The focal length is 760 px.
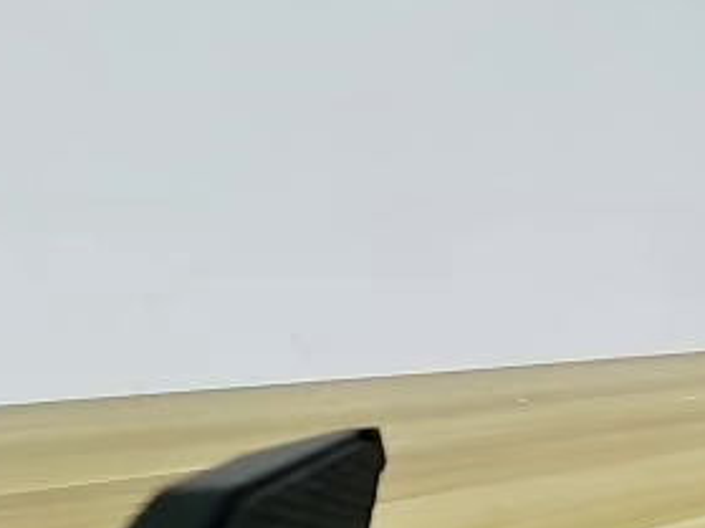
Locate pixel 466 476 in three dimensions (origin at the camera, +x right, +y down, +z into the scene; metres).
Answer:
(0.070, 0.137, 0.487)

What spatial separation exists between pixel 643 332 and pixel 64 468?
0.578m

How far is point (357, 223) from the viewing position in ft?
2.381

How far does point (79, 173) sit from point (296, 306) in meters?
0.184

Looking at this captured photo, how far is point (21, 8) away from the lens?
65.8cm

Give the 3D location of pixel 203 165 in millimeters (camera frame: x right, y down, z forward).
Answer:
(-112, -73, 687)

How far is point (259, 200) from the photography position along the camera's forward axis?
70.0 cm

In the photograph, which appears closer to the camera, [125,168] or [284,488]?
[284,488]

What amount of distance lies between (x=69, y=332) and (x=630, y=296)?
533mm

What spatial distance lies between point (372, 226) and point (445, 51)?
6.77 inches

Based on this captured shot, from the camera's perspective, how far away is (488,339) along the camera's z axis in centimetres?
77.2

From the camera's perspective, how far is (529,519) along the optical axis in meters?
0.402

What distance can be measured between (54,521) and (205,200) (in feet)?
1.007

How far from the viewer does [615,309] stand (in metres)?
0.808

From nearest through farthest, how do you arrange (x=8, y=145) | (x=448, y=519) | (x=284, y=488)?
(x=284, y=488), (x=448, y=519), (x=8, y=145)

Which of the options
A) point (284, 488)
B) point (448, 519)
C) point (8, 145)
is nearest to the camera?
point (284, 488)

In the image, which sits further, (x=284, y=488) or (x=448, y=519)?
(x=448, y=519)

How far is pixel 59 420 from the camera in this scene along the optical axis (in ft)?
2.084

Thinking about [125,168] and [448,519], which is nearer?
[448,519]

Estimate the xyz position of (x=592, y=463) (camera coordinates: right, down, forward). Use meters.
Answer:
(0.161, 0.135, 0.498)

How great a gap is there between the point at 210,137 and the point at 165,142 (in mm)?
34

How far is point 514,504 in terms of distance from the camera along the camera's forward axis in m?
0.429

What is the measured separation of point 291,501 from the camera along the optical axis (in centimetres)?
7.7
